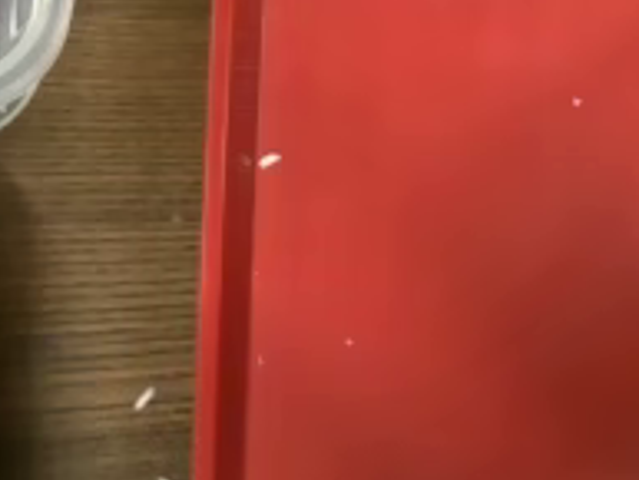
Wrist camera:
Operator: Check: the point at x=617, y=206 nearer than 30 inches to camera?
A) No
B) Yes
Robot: B
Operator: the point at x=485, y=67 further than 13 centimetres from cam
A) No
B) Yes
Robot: B
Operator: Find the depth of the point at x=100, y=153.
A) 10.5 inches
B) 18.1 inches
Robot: A
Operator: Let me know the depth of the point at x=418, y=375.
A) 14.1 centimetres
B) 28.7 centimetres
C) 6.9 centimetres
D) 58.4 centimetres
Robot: B
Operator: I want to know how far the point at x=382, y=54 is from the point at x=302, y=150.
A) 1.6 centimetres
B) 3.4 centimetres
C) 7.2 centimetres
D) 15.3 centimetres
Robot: B
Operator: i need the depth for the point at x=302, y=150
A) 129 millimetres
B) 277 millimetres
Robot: B
